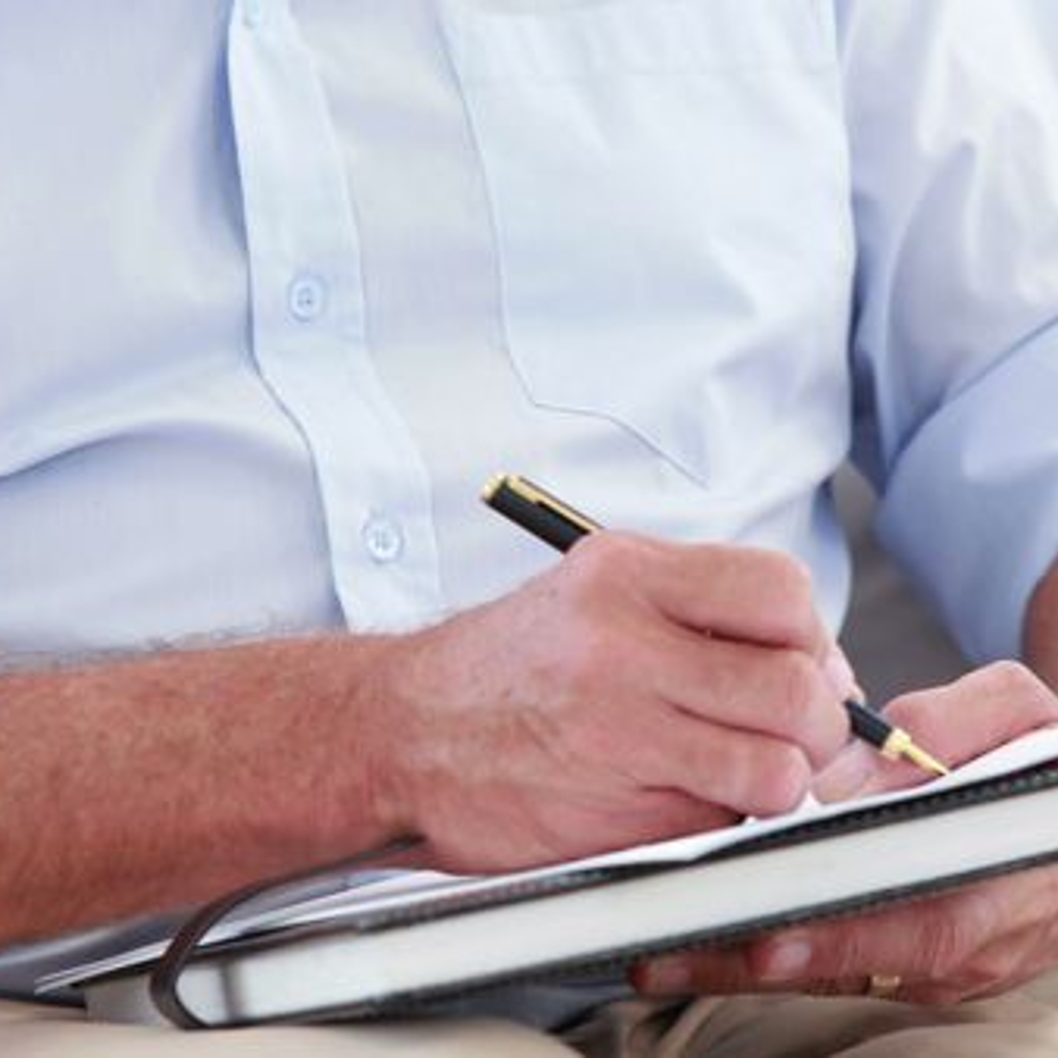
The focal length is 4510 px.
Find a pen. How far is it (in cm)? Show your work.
Pixel: (580, 524)
Endpoints: (493, 480), (943, 774)
Span in the image = sqrt((943 - 493)^2 + (774 - 480)^2) = 538 px
Physical span: about 12.1 cm
Distance = focal length * physical span / span in the image = 4510 * 12.1 / 538 = 101.4 cm
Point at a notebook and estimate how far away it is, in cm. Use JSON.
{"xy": [630, 896], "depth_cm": 93.6}
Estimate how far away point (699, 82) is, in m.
1.250
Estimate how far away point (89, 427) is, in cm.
113.1
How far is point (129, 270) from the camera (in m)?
1.142
